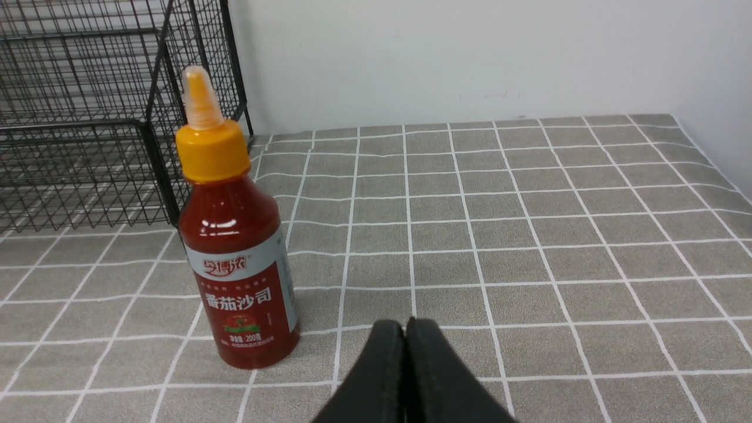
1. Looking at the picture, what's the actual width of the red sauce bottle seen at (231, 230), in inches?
approximately 2.0 in
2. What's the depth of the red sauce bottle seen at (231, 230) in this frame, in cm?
approximately 27.3 cm
